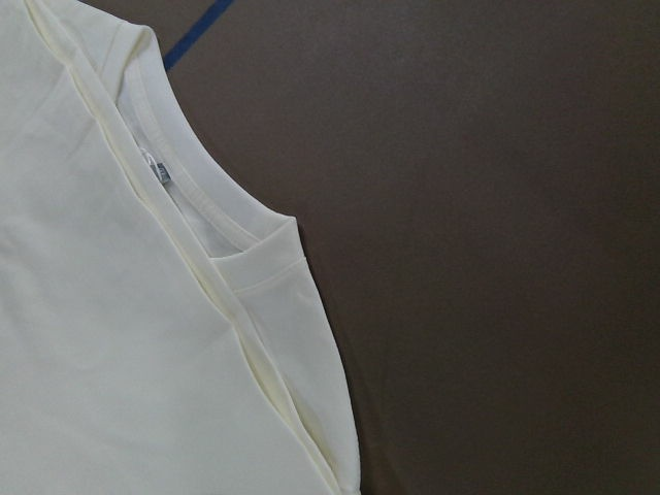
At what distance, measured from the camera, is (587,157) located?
217 millimetres

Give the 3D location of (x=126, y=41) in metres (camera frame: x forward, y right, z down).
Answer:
(0.315, -0.136, -0.135)

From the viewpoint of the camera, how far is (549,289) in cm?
21.7

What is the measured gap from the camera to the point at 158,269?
0.949 feet

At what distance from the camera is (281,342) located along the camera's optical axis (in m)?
0.26

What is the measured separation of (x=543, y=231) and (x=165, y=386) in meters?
0.22

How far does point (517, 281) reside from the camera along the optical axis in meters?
0.22

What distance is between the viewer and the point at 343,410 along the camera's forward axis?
242 millimetres

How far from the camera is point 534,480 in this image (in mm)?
211

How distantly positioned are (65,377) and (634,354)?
322mm

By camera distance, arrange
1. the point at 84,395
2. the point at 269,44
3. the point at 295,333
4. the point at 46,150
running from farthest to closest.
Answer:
the point at 46,150 > the point at 84,395 > the point at 269,44 > the point at 295,333

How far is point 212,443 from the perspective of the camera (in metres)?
0.27

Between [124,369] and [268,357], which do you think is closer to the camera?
[268,357]

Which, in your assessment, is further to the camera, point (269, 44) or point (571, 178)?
point (269, 44)

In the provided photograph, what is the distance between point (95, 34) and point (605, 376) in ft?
1.20

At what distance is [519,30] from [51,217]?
307 mm

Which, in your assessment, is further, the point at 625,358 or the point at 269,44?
the point at 269,44

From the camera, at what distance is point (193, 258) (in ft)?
0.92

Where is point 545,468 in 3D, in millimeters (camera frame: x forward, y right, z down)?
(210, 94, 98)

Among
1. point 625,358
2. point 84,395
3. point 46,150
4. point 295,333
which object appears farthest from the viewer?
point 46,150

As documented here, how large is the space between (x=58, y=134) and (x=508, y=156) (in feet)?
0.95

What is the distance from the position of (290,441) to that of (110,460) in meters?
0.12

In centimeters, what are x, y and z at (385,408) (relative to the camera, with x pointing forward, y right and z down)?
(23.6, 2.7, 8.1)
